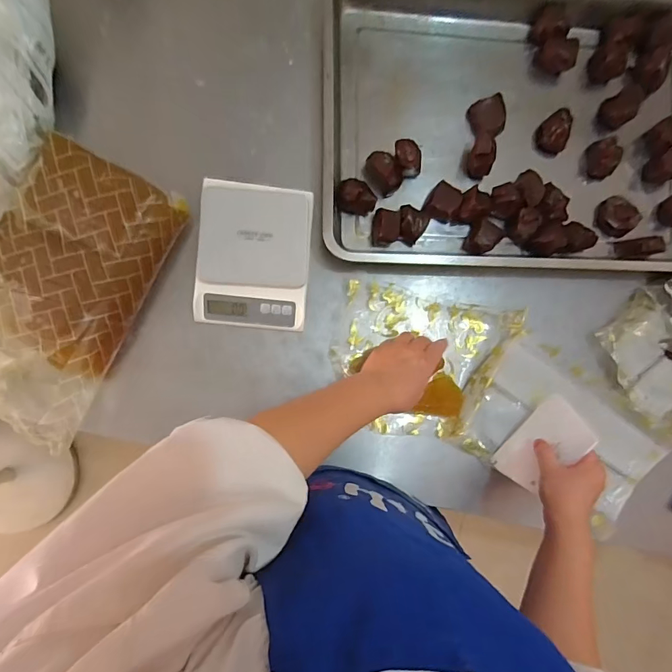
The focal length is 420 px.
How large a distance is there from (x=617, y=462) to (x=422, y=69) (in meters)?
0.654

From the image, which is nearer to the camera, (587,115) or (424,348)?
(424,348)

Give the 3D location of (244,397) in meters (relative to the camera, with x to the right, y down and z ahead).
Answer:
(-0.129, 0.092, 0.600)

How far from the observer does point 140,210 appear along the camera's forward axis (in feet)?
1.754

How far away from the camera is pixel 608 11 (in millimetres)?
680

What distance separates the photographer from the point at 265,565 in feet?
0.878

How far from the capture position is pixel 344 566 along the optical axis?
0.775 feet

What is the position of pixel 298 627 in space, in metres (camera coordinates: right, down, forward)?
(-0.018, 0.136, 0.182)

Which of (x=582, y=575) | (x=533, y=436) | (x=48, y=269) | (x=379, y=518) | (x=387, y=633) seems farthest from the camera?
(x=533, y=436)

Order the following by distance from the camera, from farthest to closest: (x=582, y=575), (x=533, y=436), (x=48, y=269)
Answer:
(x=533, y=436)
(x=48, y=269)
(x=582, y=575)

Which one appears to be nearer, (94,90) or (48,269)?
(48,269)

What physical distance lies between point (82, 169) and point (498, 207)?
1.748 feet

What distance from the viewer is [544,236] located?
62.8 centimetres

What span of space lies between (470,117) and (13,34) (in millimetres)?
581

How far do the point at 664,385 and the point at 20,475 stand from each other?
5.339 ft

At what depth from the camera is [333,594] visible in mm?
208

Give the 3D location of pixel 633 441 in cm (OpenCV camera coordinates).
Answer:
(44.3, 15.9, 60.6)

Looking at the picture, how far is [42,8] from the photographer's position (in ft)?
1.867

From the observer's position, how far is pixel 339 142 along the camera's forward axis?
642mm

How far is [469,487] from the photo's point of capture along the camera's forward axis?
1.978 feet

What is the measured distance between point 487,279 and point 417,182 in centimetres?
17.6

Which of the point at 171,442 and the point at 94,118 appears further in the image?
the point at 94,118

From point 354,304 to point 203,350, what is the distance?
21.9cm
